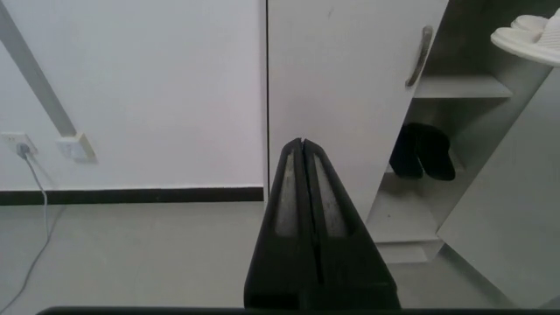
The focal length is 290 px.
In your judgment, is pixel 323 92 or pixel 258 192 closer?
pixel 323 92

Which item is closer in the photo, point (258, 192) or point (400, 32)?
point (400, 32)

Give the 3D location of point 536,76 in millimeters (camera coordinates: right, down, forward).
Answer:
(432, -139, 479)

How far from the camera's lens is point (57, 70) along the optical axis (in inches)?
26.16

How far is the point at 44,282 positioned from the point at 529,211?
3.851 feet

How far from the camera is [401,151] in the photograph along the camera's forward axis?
0.680 meters

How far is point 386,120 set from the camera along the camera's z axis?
47.7 cm

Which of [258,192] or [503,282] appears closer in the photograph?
[503,282]

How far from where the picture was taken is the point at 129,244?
867 millimetres

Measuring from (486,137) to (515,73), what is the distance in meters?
0.133

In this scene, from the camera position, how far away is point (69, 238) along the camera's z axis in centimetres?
88.0

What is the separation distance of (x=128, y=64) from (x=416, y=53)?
1.975 feet

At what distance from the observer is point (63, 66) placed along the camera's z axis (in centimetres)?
65.8

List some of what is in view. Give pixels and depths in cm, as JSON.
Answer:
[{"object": "shelf", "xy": [459, 86], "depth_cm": 52.8}]

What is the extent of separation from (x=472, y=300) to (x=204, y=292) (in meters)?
0.726

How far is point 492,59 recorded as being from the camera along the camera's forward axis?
576 mm

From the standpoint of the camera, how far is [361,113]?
0.462 meters

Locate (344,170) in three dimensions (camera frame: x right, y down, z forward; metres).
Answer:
(0.124, 0.020, 0.549)
